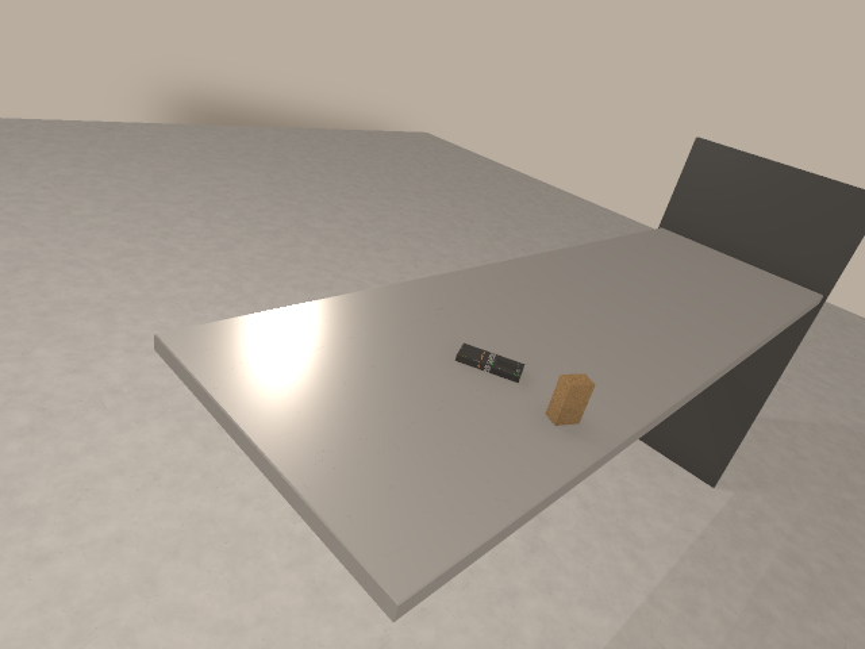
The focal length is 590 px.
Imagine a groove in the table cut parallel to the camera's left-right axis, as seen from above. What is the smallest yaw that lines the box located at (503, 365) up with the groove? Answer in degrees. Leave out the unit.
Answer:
17
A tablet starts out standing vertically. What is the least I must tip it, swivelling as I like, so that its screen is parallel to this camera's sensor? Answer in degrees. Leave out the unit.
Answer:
28
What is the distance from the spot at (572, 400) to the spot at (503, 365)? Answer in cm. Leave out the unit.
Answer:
15.0
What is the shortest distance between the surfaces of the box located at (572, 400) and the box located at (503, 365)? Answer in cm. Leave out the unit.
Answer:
8.1
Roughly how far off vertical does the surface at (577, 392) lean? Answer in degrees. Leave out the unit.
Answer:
1
